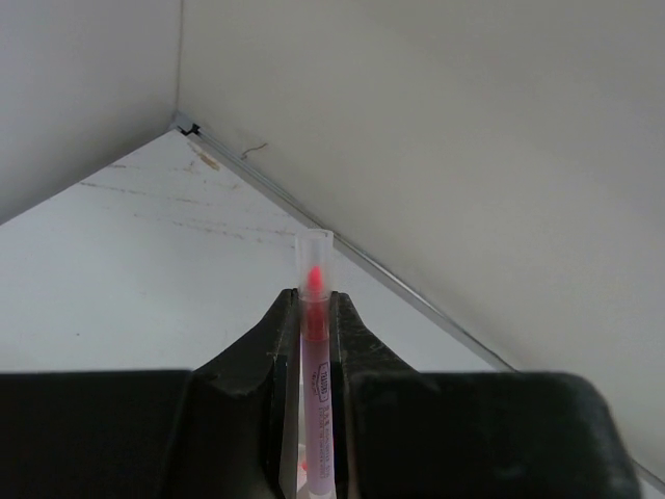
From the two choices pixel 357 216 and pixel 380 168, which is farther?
pixel 357 216

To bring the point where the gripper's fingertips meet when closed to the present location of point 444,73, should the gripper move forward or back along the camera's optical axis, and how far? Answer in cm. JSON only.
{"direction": "forward", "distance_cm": 18.3}

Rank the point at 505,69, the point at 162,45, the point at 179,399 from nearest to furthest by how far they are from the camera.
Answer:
the point at 179,399 → the point at 505,69 → the point at 162,45

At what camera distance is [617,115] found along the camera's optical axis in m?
0.292

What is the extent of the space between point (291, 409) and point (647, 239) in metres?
0.368

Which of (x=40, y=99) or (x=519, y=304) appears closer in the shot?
(x=40, y=99)

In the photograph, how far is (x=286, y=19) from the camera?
0.370m

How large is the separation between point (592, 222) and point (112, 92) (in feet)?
1.536

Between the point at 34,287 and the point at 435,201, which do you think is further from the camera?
the point at 435,201

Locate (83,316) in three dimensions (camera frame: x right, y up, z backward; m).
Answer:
(-0.202, -0.049, -0.324)

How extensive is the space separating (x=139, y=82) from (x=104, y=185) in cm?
12.1

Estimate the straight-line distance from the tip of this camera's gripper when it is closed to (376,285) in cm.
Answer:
31.7

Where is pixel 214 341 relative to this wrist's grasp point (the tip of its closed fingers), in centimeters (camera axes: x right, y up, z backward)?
(-10.0, -5.9, -20.6)

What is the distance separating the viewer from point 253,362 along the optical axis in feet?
0.271

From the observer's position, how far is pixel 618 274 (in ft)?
1.193

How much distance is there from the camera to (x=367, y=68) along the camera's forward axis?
0.361 m

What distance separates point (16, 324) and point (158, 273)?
10.9 centimetres

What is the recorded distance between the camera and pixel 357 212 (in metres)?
0.471

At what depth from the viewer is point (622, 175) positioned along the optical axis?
1.028ft

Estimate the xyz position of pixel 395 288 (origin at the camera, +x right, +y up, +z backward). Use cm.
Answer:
(7.0, -3.9, -47.7)

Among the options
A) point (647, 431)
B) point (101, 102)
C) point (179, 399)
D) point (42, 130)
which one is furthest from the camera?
point (647, 431)

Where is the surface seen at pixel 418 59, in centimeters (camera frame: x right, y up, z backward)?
(6.9, 16.2, -33.6)

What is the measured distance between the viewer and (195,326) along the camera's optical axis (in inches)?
14.00

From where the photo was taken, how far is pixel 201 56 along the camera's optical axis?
443 mm

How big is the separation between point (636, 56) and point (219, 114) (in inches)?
15.86

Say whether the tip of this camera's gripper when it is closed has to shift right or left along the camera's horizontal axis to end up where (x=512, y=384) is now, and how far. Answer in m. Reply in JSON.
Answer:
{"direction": "right", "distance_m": 0.021}

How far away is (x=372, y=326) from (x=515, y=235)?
16.9cm
